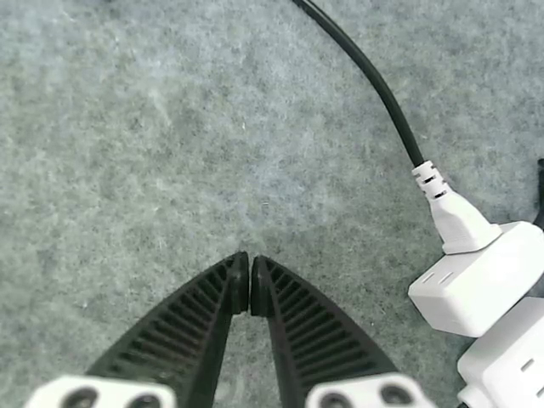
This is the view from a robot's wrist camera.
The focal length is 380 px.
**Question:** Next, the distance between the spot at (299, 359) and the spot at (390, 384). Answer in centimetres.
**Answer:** 2.0 cm

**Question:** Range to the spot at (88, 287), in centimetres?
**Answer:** 14.0 cm

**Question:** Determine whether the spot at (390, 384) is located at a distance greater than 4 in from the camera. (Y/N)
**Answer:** N

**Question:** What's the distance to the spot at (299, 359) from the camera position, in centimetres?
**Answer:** 8.3 cm

